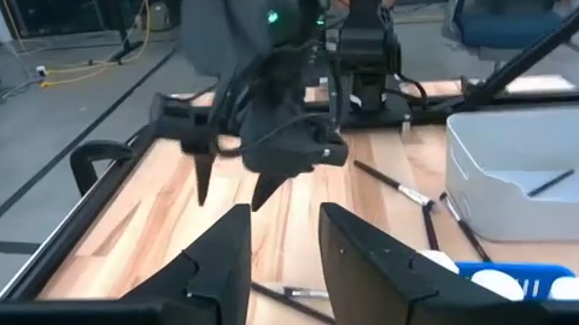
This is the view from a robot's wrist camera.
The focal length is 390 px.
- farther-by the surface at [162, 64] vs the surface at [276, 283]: 362.2 centimeters
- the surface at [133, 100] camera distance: 320.0 centimeters
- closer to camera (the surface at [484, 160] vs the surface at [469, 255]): the surface at [469, 255]
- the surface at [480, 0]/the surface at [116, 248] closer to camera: the surface at [116, 248]
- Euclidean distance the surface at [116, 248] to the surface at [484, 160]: 45.7 centimeters
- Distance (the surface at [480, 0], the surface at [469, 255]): 233.0 centimeters
